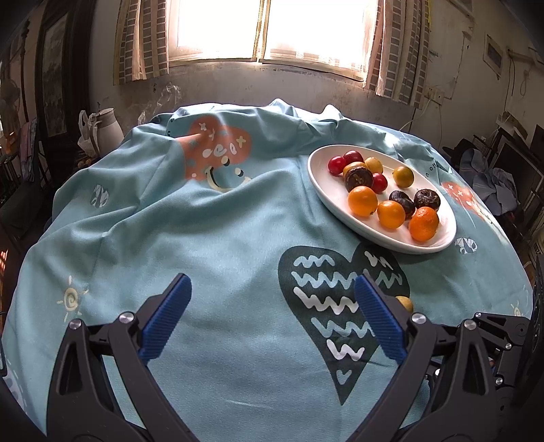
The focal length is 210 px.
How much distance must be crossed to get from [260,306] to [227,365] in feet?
0.19

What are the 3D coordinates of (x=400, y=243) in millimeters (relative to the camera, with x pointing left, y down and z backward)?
(-132, 28, -184)

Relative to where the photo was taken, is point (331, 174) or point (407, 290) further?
point (331, 174)

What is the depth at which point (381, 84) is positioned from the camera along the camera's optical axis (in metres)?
0.68

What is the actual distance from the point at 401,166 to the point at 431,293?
234 millimetres

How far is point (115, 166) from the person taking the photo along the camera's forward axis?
247 mm

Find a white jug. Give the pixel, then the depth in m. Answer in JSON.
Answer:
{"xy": [111, 127], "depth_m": 0.606}

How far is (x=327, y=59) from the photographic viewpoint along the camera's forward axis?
0.79 meters

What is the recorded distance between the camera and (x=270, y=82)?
0.89 m

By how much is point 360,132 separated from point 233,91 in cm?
79.6

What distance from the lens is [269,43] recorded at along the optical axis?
74.9 cm

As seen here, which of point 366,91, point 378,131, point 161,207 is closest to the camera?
point 161,207

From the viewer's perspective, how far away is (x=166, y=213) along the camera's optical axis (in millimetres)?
205

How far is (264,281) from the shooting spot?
0.18 metres

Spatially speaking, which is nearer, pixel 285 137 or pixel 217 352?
pixel 217 352

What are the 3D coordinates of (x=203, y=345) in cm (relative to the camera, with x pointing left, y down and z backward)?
(5.3, 10.0, -13.2)

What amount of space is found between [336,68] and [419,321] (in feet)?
3.62

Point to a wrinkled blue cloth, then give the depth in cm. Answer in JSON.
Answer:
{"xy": [204, 238], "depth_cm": 20.9}

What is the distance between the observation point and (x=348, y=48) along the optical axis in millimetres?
737
